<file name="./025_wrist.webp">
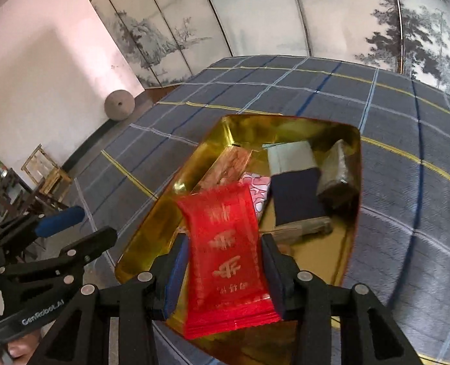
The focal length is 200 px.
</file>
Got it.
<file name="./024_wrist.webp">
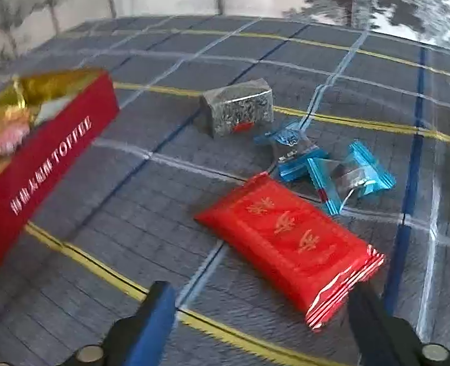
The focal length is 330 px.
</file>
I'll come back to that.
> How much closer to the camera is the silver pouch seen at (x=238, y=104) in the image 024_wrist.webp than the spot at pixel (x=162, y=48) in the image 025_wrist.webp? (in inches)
42.1
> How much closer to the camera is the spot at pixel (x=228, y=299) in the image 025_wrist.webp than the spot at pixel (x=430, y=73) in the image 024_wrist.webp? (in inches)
11.8
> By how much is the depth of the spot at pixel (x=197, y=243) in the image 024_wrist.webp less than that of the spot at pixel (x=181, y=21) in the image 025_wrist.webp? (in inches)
33.9
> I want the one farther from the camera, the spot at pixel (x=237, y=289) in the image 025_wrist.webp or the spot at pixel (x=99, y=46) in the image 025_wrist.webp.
spot at pixel (x=99, y=46) in the image 025_wrist.webp
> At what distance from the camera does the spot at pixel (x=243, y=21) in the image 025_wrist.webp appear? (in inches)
35.5
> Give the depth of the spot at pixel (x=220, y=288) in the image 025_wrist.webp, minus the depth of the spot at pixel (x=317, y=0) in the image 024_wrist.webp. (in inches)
-33.0
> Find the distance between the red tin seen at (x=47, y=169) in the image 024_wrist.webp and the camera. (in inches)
11.3
